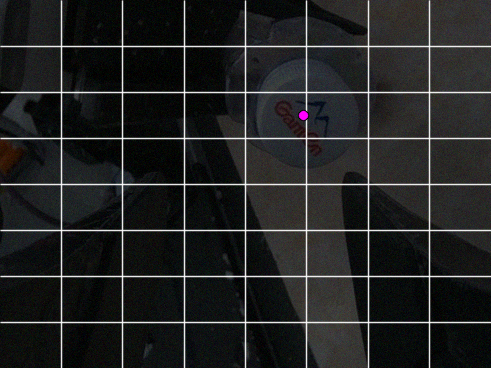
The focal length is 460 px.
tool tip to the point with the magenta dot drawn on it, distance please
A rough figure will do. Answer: around 28 mm
